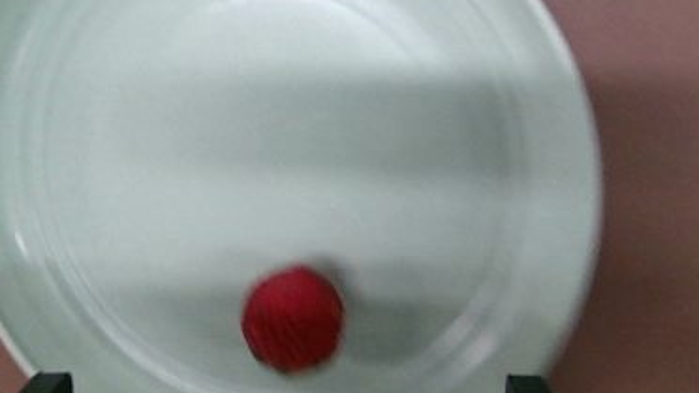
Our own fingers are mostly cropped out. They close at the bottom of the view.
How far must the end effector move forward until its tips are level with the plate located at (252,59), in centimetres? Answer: 6.9
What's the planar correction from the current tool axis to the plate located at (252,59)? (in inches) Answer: left by 0.6, up by 2.9
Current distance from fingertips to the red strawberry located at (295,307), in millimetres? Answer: 57
